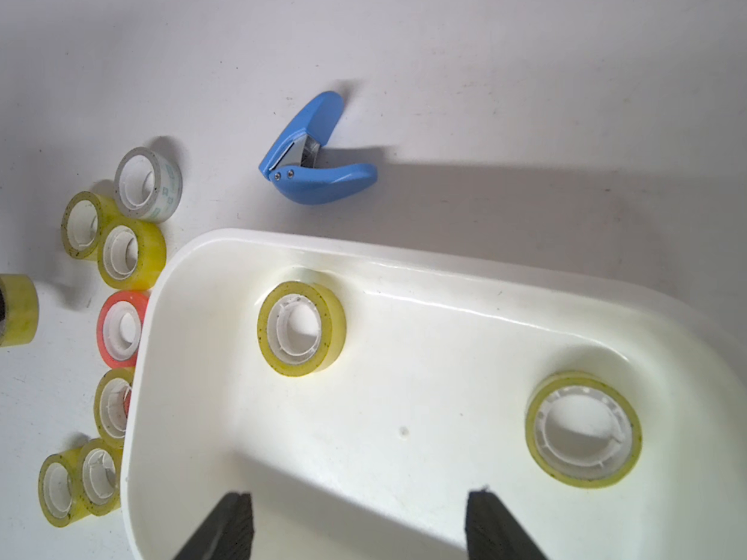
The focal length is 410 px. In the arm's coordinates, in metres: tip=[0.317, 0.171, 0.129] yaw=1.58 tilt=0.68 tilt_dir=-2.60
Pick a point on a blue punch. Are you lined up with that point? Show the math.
Blue punch: at (311, 186)
Spot straight below the gripper: (446, 415)
Gap right in the image ≈ -0.066 m
Gap up in the image ≈ 0.113 m
Image right, in the arm's axes = (cos(yaw), sin(yaw)) = (cos(1.58), sin(1.58)) = (-0.009, 1.000)
Image up, in the arm's axes = (-sin(yaw), cos(yaw)) = (-1.000, -0.009)
Move = gap right · image right + gap up · image up = -0.066 · (-0.009, 1.000) + 0.113 · (-1.000, -0.009) = (-0.112, -0.067) m
Goal = tip + move = (0.317, 0.171) + (-0.112, -0.067) = (0.205, 0.104) m
Distance to move = √((-0.112)² + (-0.067)²) = 0.131 m
Lined up (within 0.02 m)? 0.131 ≥ 0.02, so no
